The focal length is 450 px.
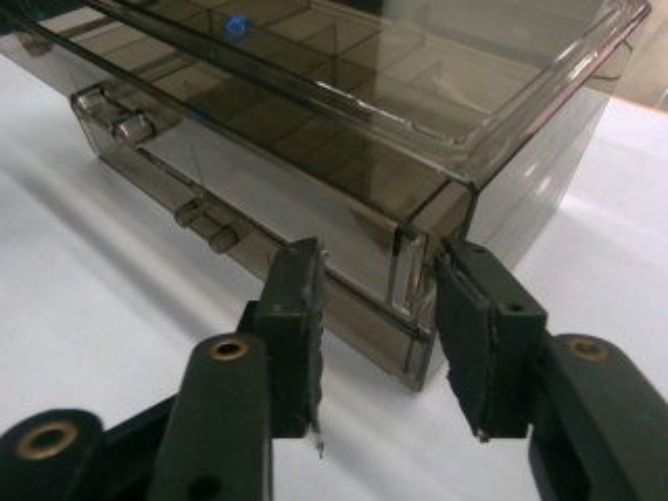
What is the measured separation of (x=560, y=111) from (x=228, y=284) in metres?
0.15

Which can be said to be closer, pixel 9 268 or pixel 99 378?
pixel 99 378

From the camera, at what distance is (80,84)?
0.20 meters

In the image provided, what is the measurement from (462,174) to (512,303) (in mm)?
33

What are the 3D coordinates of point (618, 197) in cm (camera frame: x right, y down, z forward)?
(15.3, -2.9, 24.0)

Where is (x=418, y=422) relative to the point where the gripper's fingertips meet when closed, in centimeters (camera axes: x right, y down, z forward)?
(2.0, 5.5, 5.3)

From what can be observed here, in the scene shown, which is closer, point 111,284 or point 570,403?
point 570,403

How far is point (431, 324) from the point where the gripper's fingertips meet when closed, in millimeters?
29

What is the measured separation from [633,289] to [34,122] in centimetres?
36.5

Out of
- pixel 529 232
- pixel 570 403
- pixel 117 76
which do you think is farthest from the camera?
pixel 529 232

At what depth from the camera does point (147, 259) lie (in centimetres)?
22.2

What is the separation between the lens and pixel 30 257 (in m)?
0.23

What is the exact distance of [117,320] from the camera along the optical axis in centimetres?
20.0

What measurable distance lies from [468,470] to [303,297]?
11.4 cm

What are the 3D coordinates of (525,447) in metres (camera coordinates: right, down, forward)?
(0.068, 0.070, 0.158)

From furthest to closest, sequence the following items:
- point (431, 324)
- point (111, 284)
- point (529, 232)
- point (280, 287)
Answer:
point (111, 284) → point (529, 232) → point (431, 324) → point (280, 287)

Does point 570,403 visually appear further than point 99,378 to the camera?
No

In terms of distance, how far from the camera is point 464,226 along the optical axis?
0.291 ft

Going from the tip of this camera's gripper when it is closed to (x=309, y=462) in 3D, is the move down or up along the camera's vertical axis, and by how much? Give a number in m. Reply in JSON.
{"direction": "down", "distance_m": 0.066}

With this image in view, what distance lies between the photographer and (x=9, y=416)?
0.17 meters

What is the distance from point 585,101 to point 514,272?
90mm

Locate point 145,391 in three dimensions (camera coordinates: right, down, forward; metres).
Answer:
(-0.074, 0.055, 0.178)

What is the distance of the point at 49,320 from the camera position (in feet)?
0.66

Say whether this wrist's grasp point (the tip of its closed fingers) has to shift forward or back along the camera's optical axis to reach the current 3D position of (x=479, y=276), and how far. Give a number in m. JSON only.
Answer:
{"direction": "back", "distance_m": 0.030}

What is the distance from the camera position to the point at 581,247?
0.22 meters

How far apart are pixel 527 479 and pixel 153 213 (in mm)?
209

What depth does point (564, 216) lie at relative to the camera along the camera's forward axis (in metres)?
0.23
